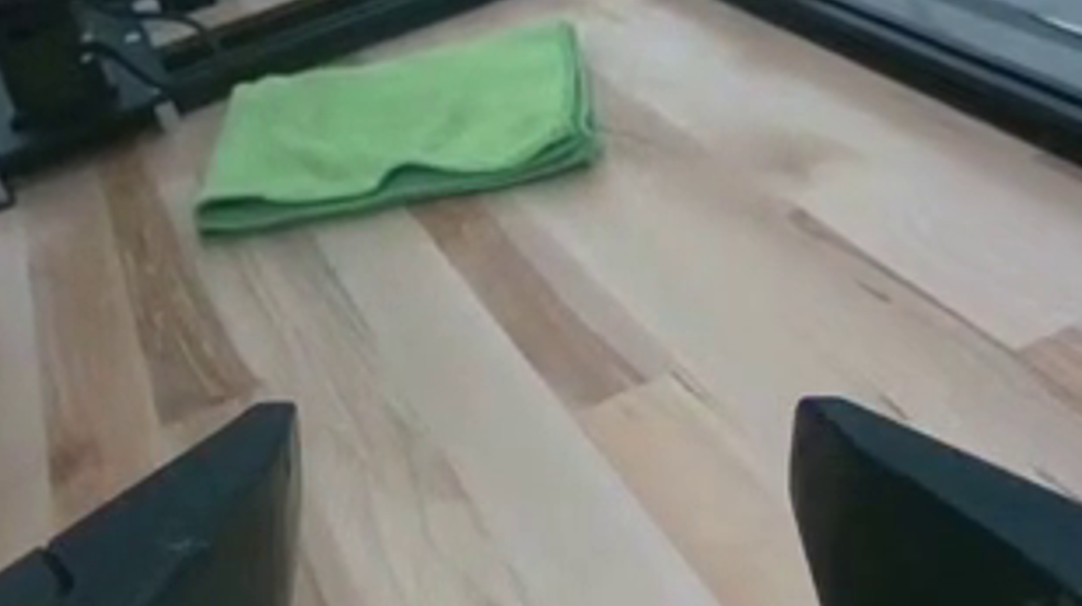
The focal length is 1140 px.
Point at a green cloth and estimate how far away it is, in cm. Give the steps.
Location: (460, 117)
Opposite edges: (208, 169), (589, 91)
Span in pixels = sqrt((589 - 208)^2 + (169 - 91)^2) = 389 px
Physical span: about 19.1 cm
Depth = focal length * physical span / span in pixels = 1140 * 19.1 / 389 = 56.0 cm
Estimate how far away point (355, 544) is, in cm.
35.7
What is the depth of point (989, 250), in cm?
40.8
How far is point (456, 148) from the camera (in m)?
0.54
